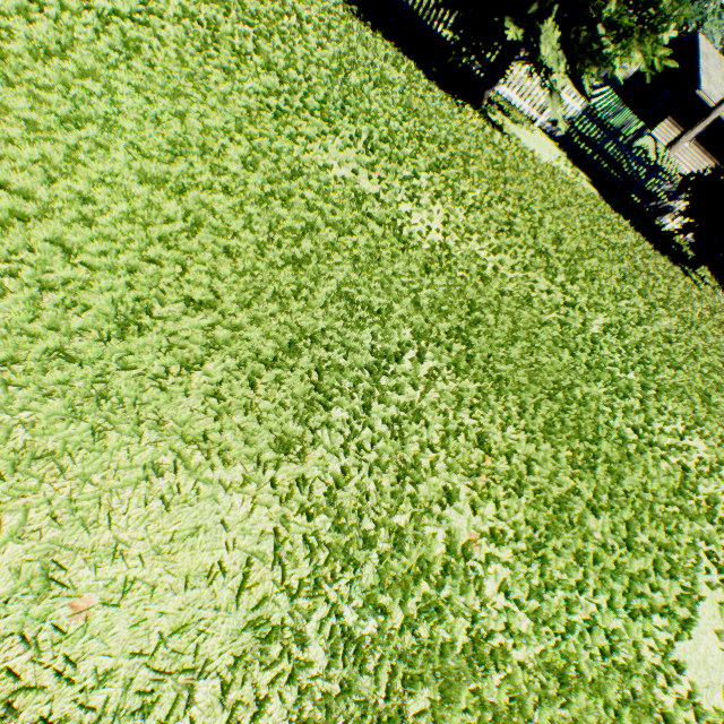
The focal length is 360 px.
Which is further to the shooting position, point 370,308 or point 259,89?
point 259,89

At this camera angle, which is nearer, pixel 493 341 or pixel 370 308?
pixel 370 308

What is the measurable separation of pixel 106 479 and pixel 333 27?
29.6ft

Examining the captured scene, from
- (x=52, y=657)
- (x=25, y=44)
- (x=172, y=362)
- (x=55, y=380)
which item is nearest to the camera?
(x=52, y=657)

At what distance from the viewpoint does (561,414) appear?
13.3ft

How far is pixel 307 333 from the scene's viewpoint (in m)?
2.92

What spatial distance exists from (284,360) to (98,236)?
1.47 metres

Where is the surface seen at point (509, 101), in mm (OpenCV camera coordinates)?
(5082, -8976, 12461)

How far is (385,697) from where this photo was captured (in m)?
1.92

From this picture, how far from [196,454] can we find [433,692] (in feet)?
6.24

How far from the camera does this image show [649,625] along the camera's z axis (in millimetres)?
3045

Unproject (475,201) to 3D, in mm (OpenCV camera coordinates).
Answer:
(1964, -2765, 6254)

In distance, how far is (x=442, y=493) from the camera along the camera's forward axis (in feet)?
8.96

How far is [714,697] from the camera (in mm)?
3051

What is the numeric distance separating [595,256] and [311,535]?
8.46 meters

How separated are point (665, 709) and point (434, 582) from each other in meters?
2.11

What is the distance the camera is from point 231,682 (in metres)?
1.66

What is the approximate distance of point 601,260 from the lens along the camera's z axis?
7770 mm

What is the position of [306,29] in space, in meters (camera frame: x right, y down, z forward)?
(-1.00, -5.90, 6.43)

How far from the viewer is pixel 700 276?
13109mm

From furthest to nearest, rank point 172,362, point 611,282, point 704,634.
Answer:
point 611,282 → point 704,634 → point 172,362

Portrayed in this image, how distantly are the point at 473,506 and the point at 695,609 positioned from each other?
8.74ft

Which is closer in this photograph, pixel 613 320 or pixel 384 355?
pixel 384 355
